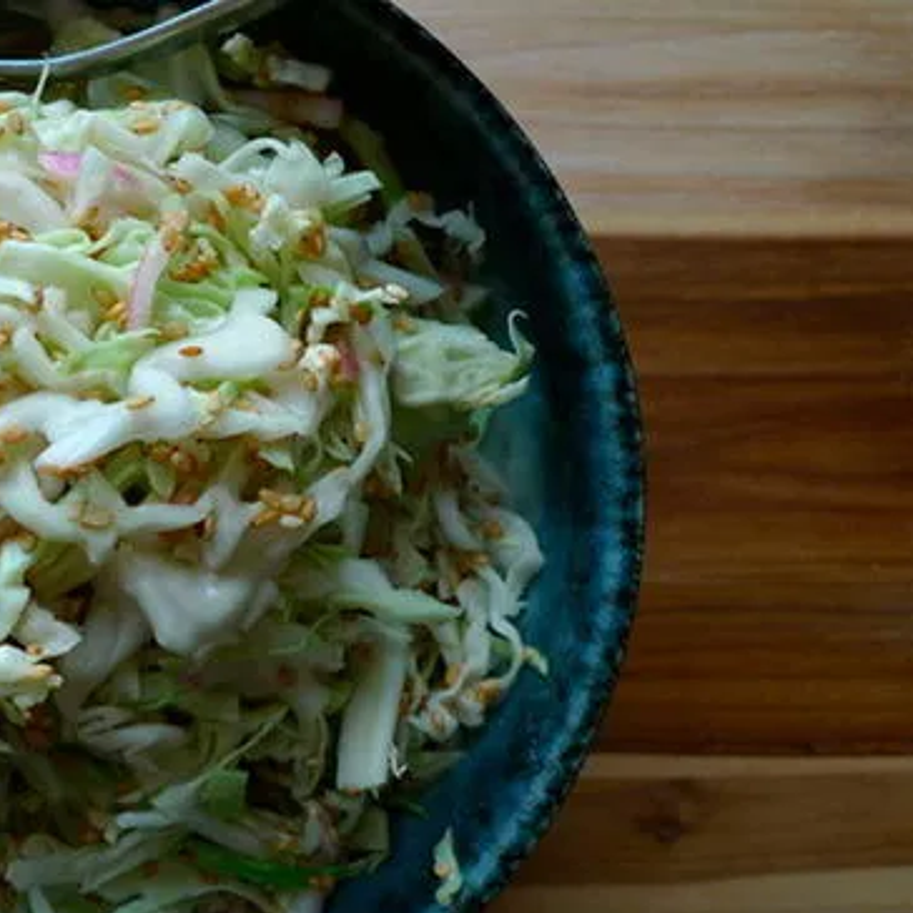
What is the depth value of the sliced red onion at pixel (297, 106)? Answer in metres. Just the number.
Answer: 0.42
In this picture, how far from the camera is the spot at (706, 264)? Answer in metres. Just the number.
Answer: 0.46
What's the z-distance of the spot at (18, 517) from the camera? Answer in metres. Just the number.
Answer: 0.36
Need to know the nearer one: the spot at (801, 726) or the spot at (219, 530).
Answer: spot at (219, 530)
How far is the sliced red onion at pixel (297, 106) located from the spot at (801, 726)? Answer in metres. Just the number.
Answer: 0.16
